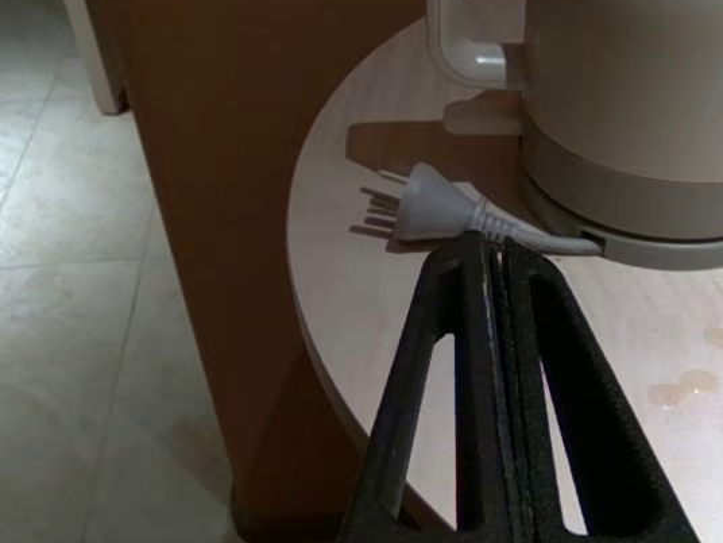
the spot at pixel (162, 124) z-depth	76.5 centimeters
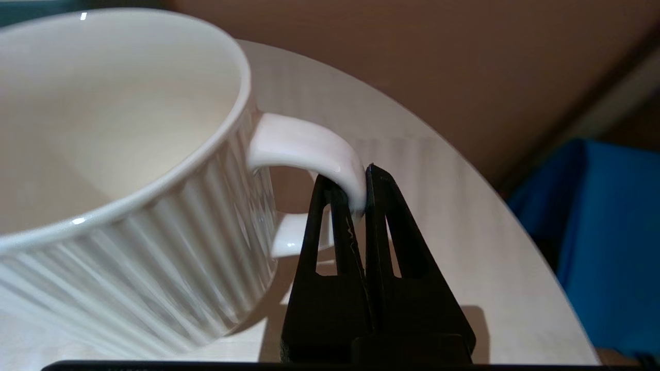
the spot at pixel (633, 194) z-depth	39.6 centimeters
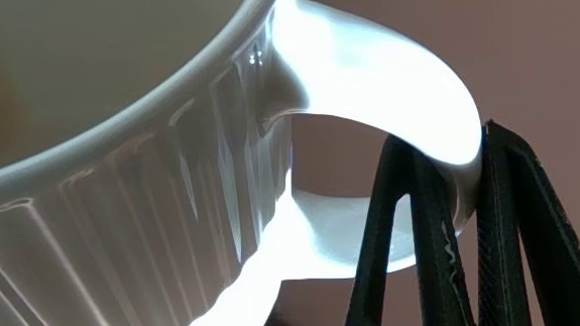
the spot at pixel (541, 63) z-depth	48.2 centimeters
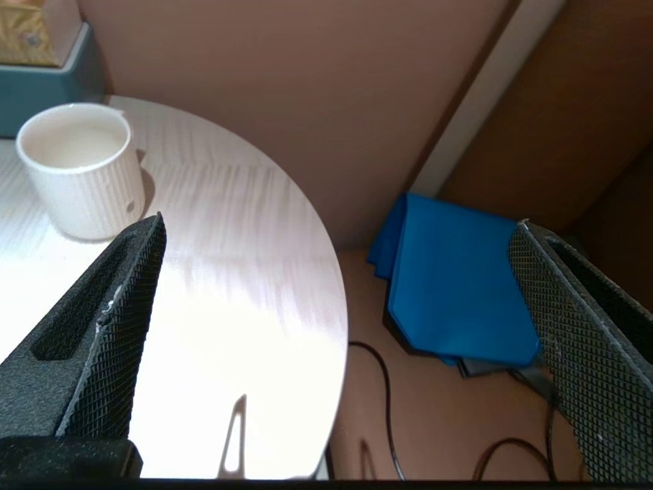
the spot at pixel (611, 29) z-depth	54.0 centimeters
